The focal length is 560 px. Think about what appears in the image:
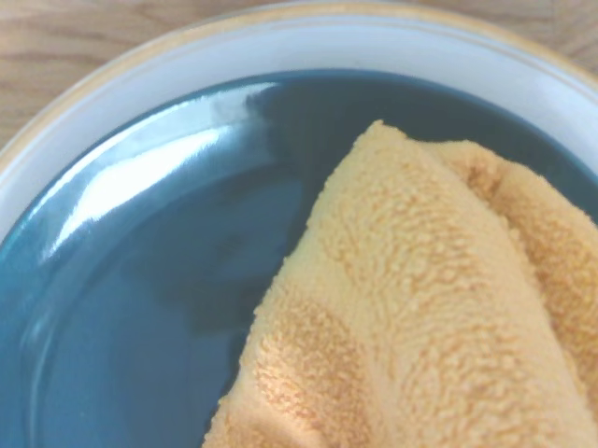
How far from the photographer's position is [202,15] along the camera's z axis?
0.171 metres

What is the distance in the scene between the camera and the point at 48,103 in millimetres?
174

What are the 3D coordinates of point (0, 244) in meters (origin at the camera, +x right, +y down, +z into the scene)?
(-0.095, 0.005, 0.175)

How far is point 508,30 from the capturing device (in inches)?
6.77

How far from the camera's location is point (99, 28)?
172 millimetres

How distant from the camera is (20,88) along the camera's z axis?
0.568 ft

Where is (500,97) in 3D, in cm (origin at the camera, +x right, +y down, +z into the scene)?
(6.0, -4.0, 17.4)

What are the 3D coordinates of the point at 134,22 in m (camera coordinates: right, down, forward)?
(-0.053, -0.062, 0.172)

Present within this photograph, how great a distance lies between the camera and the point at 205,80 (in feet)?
0.569

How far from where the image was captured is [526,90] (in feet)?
0.566

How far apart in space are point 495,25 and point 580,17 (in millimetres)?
28

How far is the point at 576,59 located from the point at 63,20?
157 millimetres

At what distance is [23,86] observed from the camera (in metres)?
0.173

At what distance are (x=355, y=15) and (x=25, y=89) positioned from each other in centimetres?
10.3

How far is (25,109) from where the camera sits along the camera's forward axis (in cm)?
17.4
